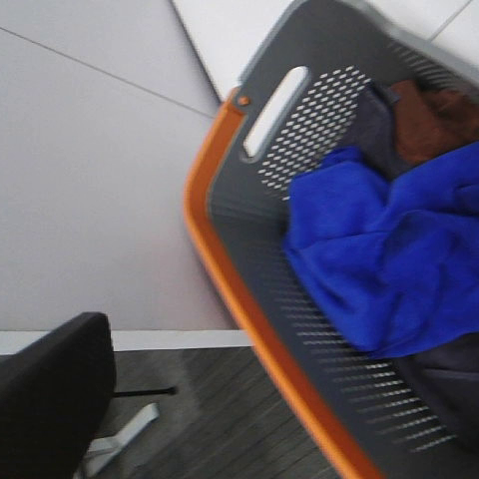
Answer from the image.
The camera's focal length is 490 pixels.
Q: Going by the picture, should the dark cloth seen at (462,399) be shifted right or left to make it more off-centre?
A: right
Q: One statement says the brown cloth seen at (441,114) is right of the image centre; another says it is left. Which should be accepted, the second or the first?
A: the first
